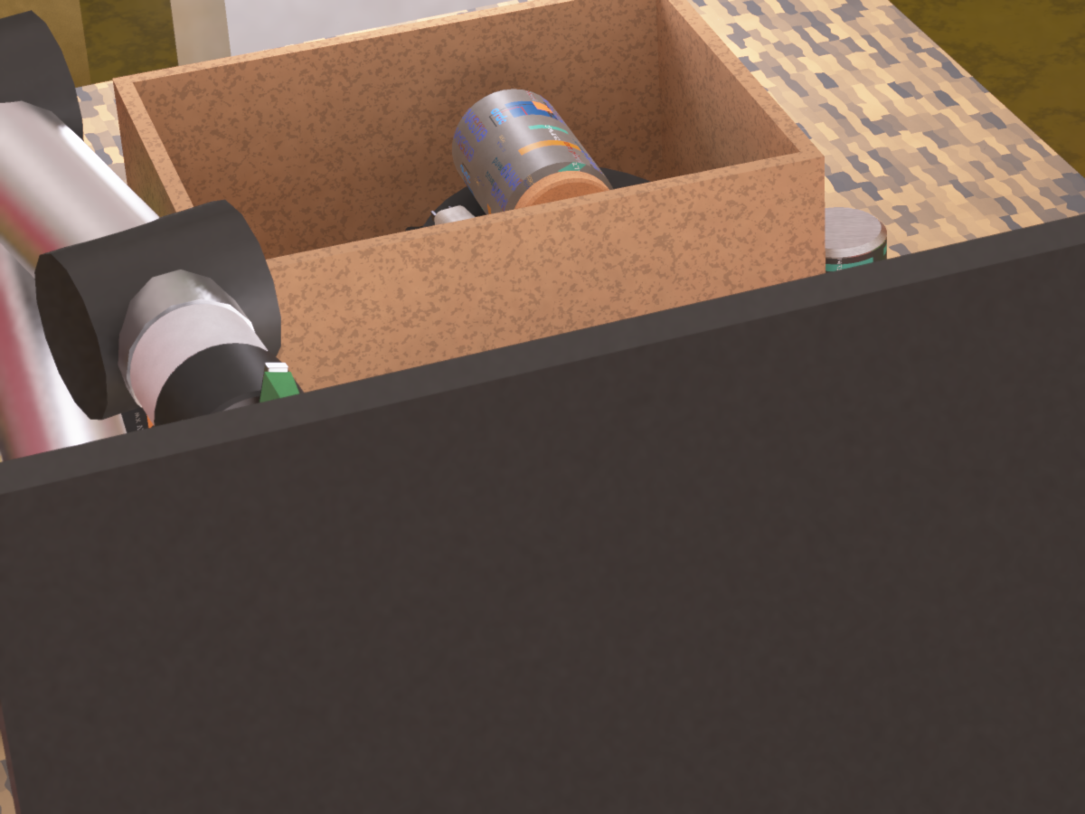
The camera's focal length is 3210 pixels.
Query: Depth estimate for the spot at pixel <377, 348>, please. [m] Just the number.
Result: 2.00
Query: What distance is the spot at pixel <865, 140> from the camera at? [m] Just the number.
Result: 2.52
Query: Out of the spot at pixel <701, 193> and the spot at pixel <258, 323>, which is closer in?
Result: spot at pixel <258, 323>
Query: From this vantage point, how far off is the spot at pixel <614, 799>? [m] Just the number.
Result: 1.24
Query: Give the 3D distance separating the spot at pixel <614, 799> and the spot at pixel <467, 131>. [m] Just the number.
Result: 0.99
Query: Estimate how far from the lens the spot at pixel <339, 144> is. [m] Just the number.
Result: 2.25
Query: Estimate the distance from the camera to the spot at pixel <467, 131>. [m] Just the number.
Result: 2.16
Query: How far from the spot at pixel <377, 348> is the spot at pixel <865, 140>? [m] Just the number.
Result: 0.65
